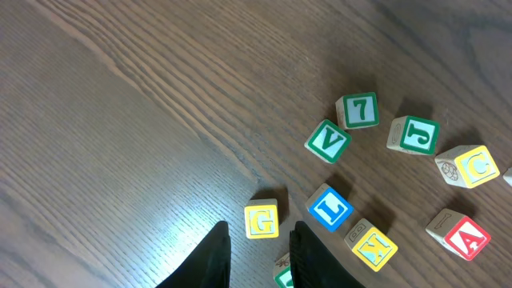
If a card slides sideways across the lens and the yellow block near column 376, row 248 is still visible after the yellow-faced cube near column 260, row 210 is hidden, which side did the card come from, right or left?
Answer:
left
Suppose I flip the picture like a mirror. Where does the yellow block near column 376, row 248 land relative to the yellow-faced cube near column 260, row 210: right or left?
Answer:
left
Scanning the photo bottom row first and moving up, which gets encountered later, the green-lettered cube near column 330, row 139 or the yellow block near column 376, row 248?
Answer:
the green-lettered cube
